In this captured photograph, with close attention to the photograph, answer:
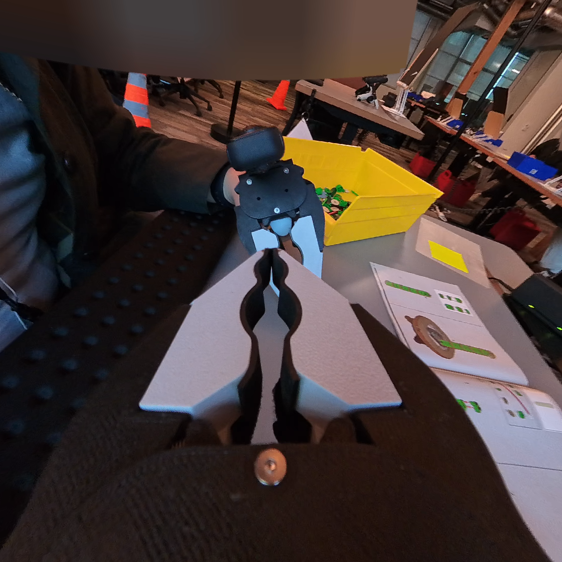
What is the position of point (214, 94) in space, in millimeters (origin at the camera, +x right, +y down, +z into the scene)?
(-974, -2724, 3910)

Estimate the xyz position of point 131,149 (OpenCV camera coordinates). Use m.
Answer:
(-0.210, -0.187, 0.377)

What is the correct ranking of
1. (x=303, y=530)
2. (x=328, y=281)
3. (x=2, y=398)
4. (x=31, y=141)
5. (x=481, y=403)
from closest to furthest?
(x=303, y=530)
(x=2, y=398)
(x=31, y=141)
(x=481, y=403)
(x=328, y=281)

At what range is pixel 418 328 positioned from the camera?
0.376 meters

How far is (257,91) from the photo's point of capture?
16.124 feet

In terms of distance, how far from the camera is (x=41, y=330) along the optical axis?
7.98 inches

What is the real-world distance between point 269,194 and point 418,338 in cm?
26.0

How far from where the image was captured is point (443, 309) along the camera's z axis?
433mm

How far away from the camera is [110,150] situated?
0.362 meters

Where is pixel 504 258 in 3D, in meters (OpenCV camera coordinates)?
(0.550, -0.057, 0.686)

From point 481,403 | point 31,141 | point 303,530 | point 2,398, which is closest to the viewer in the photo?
point 303,530

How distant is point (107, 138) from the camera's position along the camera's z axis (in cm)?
35.2

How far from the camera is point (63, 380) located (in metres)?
0.184

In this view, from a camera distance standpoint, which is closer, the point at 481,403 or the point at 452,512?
the point at 452,512

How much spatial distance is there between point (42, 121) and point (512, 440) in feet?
1.730

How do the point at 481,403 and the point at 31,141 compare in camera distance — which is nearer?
the point at 31,141

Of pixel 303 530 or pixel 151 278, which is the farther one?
pixel 151 278

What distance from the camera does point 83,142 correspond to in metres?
0.281

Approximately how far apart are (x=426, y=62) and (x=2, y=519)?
7.529 ft

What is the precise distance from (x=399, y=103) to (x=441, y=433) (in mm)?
2318

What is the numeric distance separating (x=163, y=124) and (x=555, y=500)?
3.119m

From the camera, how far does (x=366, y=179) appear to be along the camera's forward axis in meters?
0.665

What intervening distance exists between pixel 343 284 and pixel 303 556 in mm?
373
